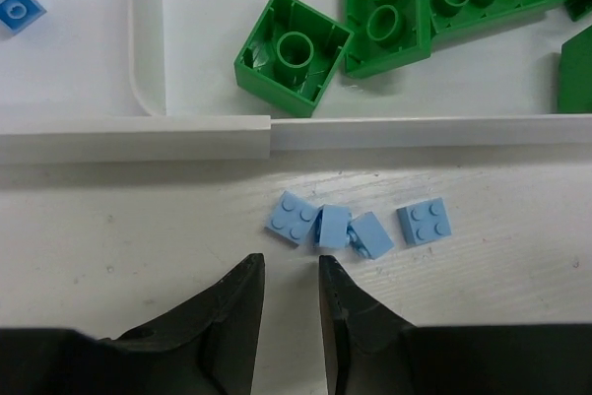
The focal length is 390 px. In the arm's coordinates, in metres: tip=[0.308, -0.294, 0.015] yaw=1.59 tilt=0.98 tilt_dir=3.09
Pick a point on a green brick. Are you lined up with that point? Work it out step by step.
Green brick: pixel (288, 60)
Going straight down, the gripper lands at: (295, 262)
Gap right in the image ~ -0.003 m
Gap up in the image ~ 0.074 m
Image right, in the arm's axes = (cos(yaw), sin(yaw)) = (cos(1.59), sin(1.59)) = (-0.019, 1.000)
Image up, in the arm's axes = (-sin(yaw), cos(yaw)) = (-1.000, -0.019)
Move = gap right * image right + gap up * image up = -0.003 * (-0.019, 1.000) + 0.074 * (-1.000, -0.019) = (-0.074, -0.004) m
Target = tip + move = (0.308, -0.294) + (-0.074, -0.004) = (0.234, -0.298) m
Length of the move = sqrt((-0.074)**2 + (-0.004)**2) = 0.074 m
Lined up (within 0.02 m)? 0.074 >= 0.02, so no
